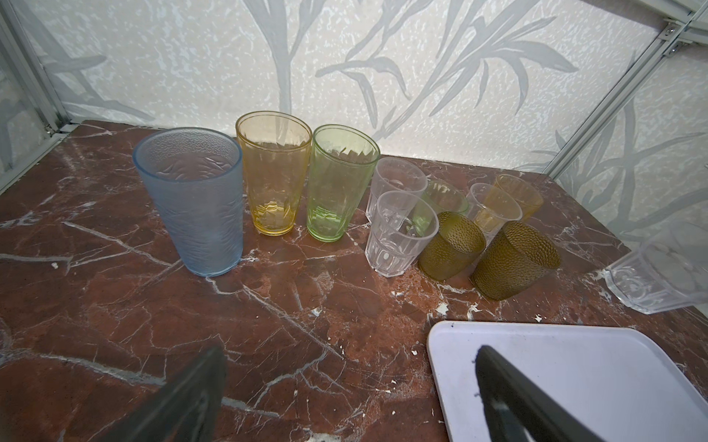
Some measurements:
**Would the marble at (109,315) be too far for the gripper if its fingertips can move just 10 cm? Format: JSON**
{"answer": true}

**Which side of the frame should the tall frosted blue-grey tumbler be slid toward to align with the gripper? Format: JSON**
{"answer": "right"}

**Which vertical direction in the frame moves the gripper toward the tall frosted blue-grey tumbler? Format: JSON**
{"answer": "up"}

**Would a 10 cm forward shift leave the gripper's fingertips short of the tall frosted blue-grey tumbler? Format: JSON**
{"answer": true}

